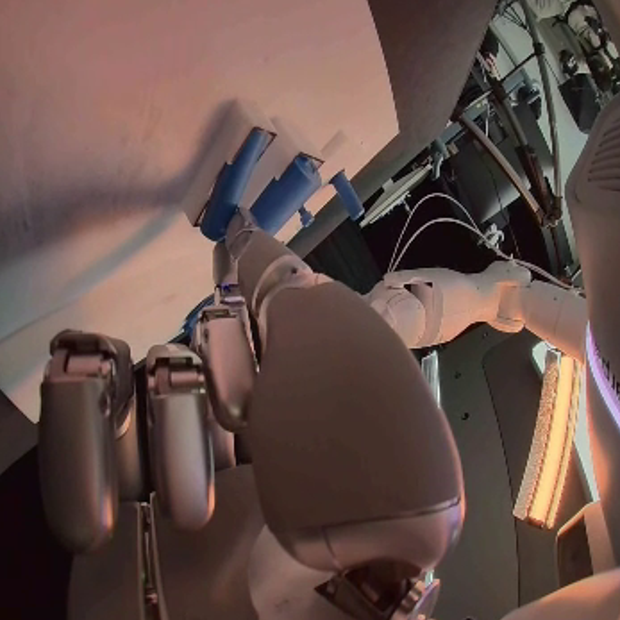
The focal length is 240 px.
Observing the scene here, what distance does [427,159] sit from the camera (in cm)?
128.3

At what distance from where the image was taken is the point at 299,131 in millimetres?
130

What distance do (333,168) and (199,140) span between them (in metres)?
0.162

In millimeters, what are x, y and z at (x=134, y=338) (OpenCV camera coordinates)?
(-180, 23, 204)

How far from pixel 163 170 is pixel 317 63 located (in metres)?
0.083

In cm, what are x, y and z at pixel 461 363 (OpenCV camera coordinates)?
(174.6, 46.6, 245.8)

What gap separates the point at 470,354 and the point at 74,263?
3.086m

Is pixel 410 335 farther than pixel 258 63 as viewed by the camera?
Yes

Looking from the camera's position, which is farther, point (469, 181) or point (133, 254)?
point (469, 181)

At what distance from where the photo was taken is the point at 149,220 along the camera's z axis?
10.0 centimetres

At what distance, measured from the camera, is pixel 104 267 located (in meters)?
0.095

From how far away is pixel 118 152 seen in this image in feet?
0.193

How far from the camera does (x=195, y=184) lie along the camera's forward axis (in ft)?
0.345

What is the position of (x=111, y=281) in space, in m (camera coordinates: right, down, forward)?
(-0.115, -0.015, 0.109)

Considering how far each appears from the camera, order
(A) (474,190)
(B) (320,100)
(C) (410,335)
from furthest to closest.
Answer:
1. (A) (474,190)
2. (C) (410,335)
3. (B) (320,100)

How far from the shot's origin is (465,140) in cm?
112.8

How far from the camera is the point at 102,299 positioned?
0.112 meters

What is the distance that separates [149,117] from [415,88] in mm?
255

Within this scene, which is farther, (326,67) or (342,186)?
(342,186)

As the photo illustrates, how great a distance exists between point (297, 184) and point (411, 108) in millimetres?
227

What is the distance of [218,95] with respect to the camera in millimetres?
74

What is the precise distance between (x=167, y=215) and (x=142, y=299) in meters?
0.082

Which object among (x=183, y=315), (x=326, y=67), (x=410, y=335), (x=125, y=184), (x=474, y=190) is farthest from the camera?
(x=474, y=190)
